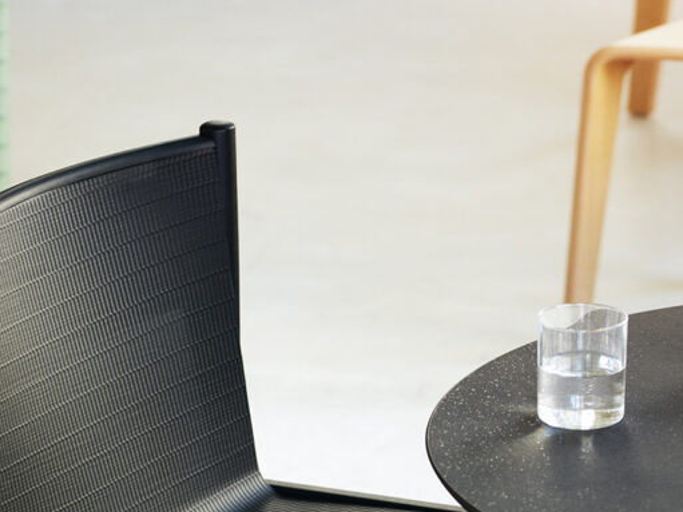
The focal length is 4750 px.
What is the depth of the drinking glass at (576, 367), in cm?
398.9
